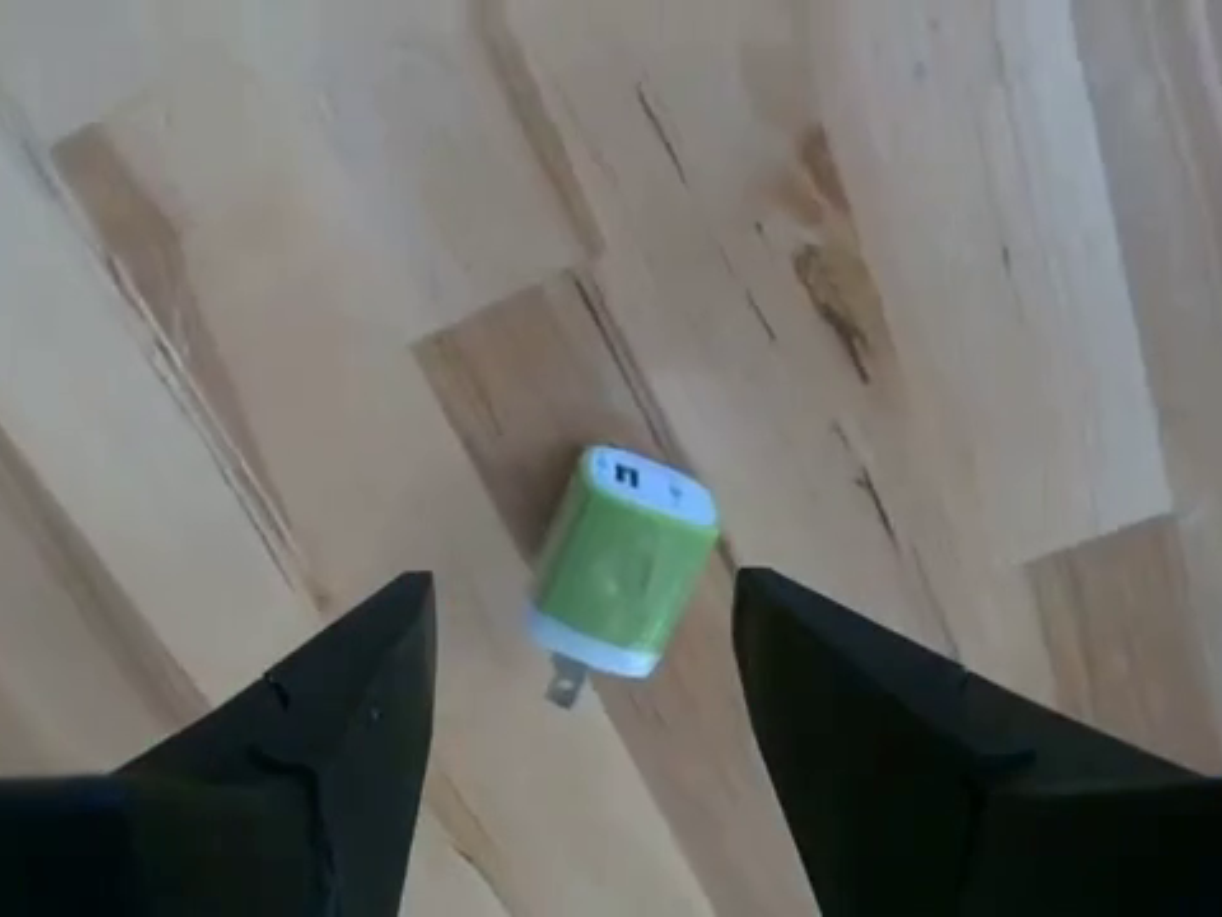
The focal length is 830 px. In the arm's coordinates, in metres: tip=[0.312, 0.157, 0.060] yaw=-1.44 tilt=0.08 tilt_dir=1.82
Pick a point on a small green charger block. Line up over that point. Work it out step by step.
Small green charger block: pixel (635, 533)
Going straight down, the gripper lands at: (600, 458)
Gap right in the picture ~ 0.007 m
Gap up in the picture ~ -0.010 m
Picture right, in the arm's axes = (cos(yaw), sin(yaw)) = (cos(-1.44), sin(-1.44)) = (0.130, -0.991)
Picture up, in the arm's axes = (-sin(yaw), cos(yaw)) = (0.991, 0.130)
Move = gap right * picture right + gap up * picture up = 0.007 * (0.130, -0.991) + (-0.010) * (0.991, 0.130) = (-0.009, -0.008) m
Goal = tip + move = (0.312, 0.157) + (-0.009, -0.008) = (0.303, 0.149) m
Length of the move = sqrt((-0.009)**2 + (-0.008)**2) = 0.012 m
Already lined up (within 0.02 m)? 0.012 < 0.02, so yes
